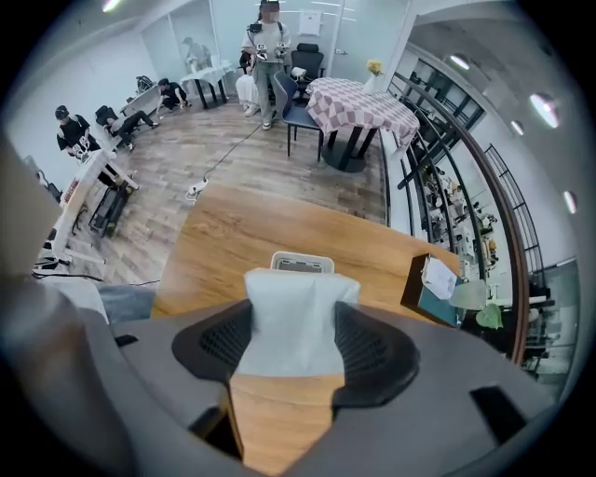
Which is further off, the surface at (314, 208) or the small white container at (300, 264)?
The more distant is the surface at (314, 208).
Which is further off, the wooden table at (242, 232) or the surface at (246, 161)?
The more distant is the surface at (246, 161).
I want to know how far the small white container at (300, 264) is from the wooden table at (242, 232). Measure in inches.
roughly 6.9 in
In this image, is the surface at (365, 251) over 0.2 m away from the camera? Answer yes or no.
yes
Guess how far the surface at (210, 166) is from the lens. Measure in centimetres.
I'd estimate 141.3 cm.
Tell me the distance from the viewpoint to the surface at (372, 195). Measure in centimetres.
Approximately 139.2 cm.
